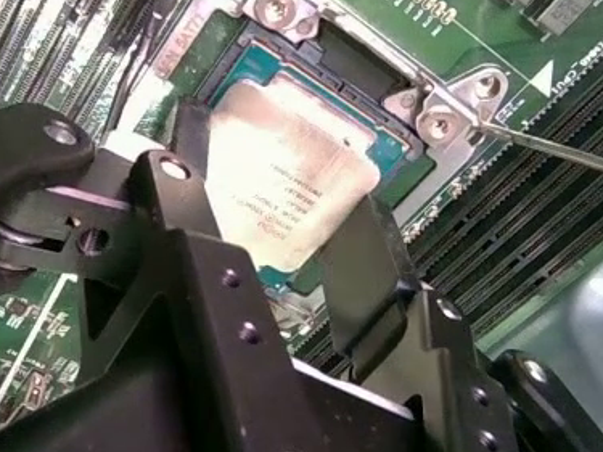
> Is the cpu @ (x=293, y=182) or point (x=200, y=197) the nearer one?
point (x=200, y=197)
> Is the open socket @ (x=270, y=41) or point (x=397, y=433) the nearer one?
point (x=397, y=433)
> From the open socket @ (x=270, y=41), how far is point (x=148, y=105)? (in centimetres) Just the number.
3.2
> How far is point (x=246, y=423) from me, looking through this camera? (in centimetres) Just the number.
6.7
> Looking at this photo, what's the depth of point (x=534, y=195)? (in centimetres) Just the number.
16.5
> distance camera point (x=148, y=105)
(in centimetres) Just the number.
14.7
